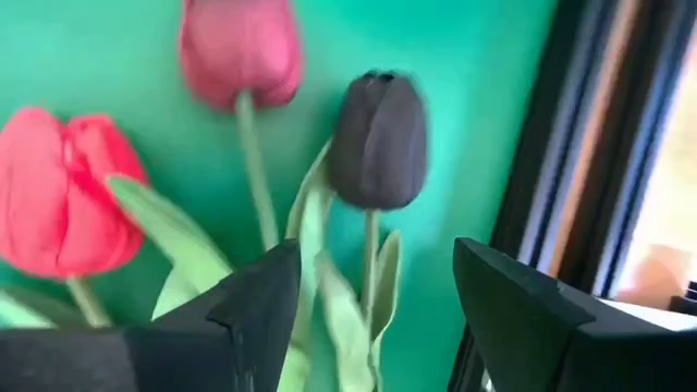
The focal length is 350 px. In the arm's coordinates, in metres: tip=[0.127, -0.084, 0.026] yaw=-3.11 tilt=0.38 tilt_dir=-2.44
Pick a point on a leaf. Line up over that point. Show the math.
Leaf: at (180, 239)
Where the gripper would land: (343, 225)
Error right in the image ≈ -0.059 m
Error up in the image ≈ 0.005 m, ignoring height (the point only appears below the landing spot because of the viewpoint)
Image right, in the arm's axes = (cos(yaw), sin(yaw)) = (cos(-3.11), sin(-3.11)) = (-1.000, -0.032)
Image up, in the arm's axes = (-sin(yaw), cos(yaw)) = (0.032, -1.000)
Move = error right · image right + error up · image up = -0.059 · (-1.000, -0.032) + 0.005 · (0.032, -1.000) = (0.059, -0.003) m
New position = tip + move = (0.127, -0.084) + (0.059, -0.003) = (0.186, -0.087) m
Length of the move = √(0.059² + (-0.003)²) = 0.059 m
Lined up before the move (within 0.02 m)? 0.059 ≥ 0.02, so no
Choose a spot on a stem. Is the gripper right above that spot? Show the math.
Stem: at (243, 105)
Where the gripper would land: (343, 225)
Error right in the image ≈ -0.040 m
Error up in the image ≈ 0.046 m
Image right, in the arm's axes = (cos(yaw), sin(yaw)) = (cos(-3.11), sin(-3.11)) = (-1.000, -0.032)
Image up, in the arm's axes = (-sin(yaw), cos(yaw)) = (0.032, -1.000)
Move = error right · image right + error up · image up = -0.040 · (-1.000, -0.032) + 0.046 · (0.032, -1.000) = (0.041, -0.045) m
New position = tip + move = (0.127, -0.084) + (0.041, -0.045) = (0.168, -0.129) m
Length of the move = √(0.041² + (-0.045)²) = 0.061 m
Lined up (within 0.02 m)? 0.061 ≥ 0.02, so no
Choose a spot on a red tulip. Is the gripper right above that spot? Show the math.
Red tulip: at (69, 234)
Where the gripper would land: (343, 225)
Error right in the image ≈ -0.087 m
Error up in the image ≈ 0.009 m, ignoring height (the point only appears below the landing spot because of the viewpoint)
Image right, in the arm's axes = (cos(yaw), sin(yaw)) = (cos(-3.11), sin(-3.11)) = (-1.000, -0.032)
Image up, in the arm's axes = (-sin(yaw), cos(yaw)) = (0.032, -1.000)
Move = error right · image right + error up · image up = -0.087 · (-1.000, -0.032) + 0.009 · (0.032, -1.000) = (0.087, -0.006) m
New position = tip + move = (0.127, -0.084) + (0.087, -0.006) = (0.214, -0.090) m
Length of the move = √(0.087² + (-0.006)²) = 0.087 m
Lined up (within 0.02 m)? 0.087 ≥ 0.02, so no
